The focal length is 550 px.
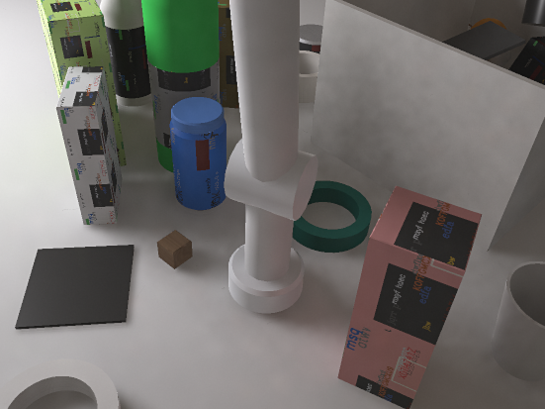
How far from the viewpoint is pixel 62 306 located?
577 millimetres

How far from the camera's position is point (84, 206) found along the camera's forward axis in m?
0.652

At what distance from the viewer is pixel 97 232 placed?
0.664 meters

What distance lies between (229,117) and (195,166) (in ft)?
0.782

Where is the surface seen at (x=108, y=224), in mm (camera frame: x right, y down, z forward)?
(-200, 24, 675)

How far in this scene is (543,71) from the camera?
0.811m

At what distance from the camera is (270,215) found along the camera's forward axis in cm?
51.2

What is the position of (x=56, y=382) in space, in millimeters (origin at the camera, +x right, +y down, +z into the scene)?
(-193, 159, 502)

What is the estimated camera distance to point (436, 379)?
537 millimetres

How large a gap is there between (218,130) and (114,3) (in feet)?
0.949

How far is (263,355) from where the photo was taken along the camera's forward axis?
549 mm

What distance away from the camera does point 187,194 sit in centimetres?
67.9

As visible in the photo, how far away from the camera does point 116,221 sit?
674 mm

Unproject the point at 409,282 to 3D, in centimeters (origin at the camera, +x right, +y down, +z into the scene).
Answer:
(10.3, 5.9, 41.5)
